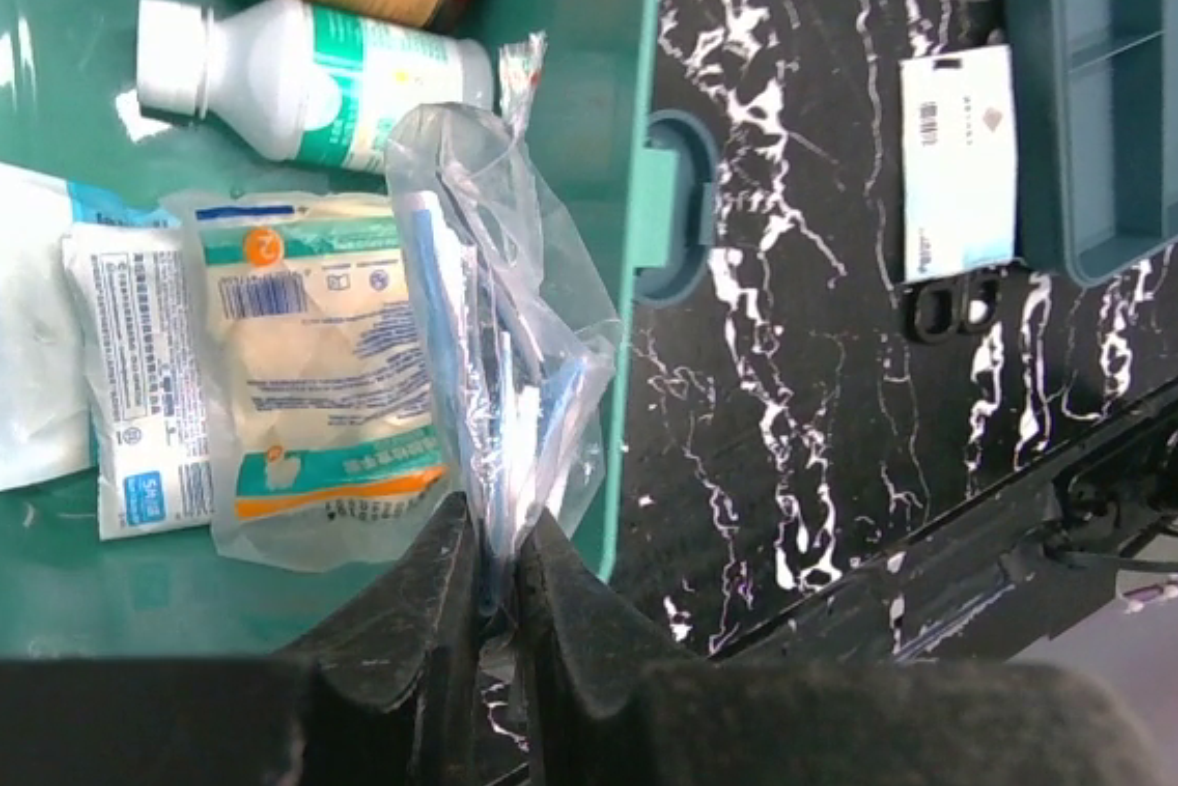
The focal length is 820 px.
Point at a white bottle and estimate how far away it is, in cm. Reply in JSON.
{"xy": [314, 86], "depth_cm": 22.4}
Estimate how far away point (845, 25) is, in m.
0.343
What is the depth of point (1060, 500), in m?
0.483
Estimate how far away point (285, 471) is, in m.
0.233
